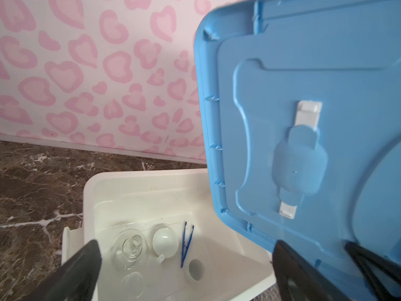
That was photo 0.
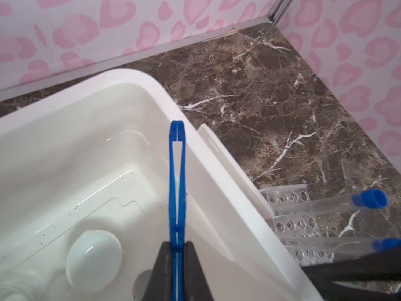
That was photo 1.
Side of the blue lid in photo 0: right.
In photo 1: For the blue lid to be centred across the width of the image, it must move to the left.
